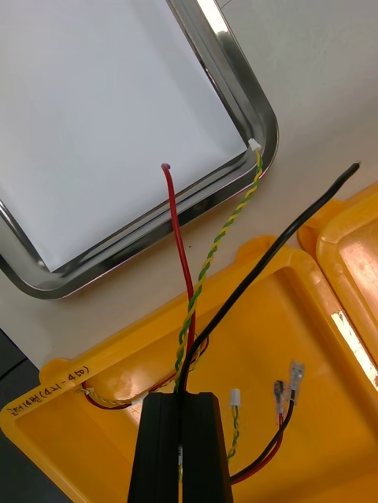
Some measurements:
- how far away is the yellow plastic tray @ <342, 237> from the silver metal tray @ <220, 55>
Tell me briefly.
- Roughly 15.7 centimeters in a straight line.
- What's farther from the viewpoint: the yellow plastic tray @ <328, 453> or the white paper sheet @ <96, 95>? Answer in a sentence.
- It's the yellow plastic tray.
